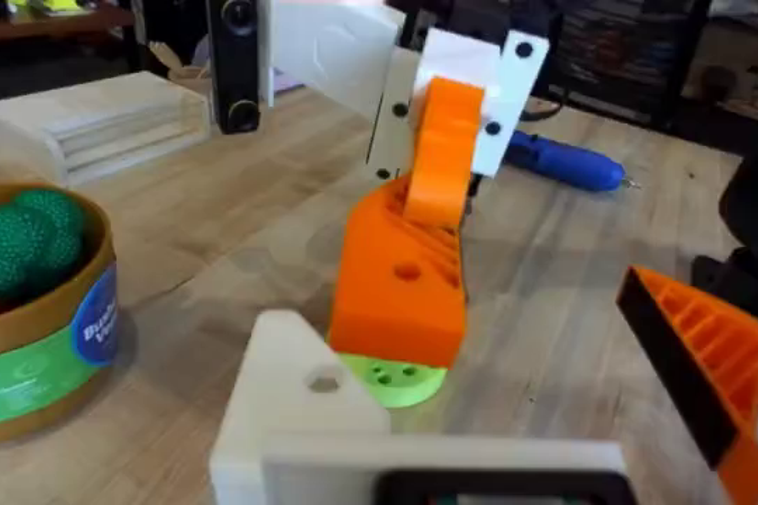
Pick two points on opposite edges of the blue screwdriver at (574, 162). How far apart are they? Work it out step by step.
Actual size ≈ 4.6 cm
Endpoints: (568, 182), (579, 148)
Size in the image = √((579 - 568)² + (182 - 148)²) = 36 px
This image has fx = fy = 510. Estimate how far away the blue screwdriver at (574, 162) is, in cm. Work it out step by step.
Depth = focal length × actual size / size in the image = 510 × 4.6 / 36 = 65.2 cm
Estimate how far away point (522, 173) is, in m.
0.674
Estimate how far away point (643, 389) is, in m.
0.392
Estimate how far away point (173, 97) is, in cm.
60.8
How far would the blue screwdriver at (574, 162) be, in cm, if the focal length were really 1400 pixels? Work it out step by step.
Depth = focal length × actual size / size in the image = 1400 × 4.6 / 36 = 178.9 cm
